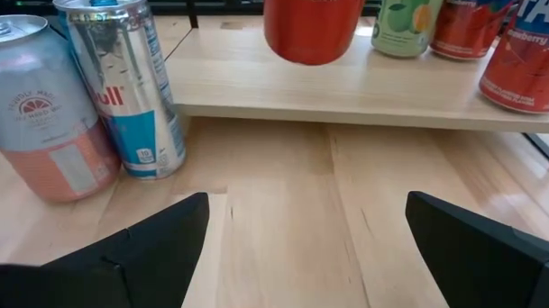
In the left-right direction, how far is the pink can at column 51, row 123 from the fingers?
6.2 inches left

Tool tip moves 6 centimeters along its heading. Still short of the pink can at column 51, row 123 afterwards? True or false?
True

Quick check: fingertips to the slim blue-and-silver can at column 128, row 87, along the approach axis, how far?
~3.9 inches

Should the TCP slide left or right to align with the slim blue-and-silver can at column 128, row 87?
Left

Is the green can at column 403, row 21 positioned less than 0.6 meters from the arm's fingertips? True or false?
True

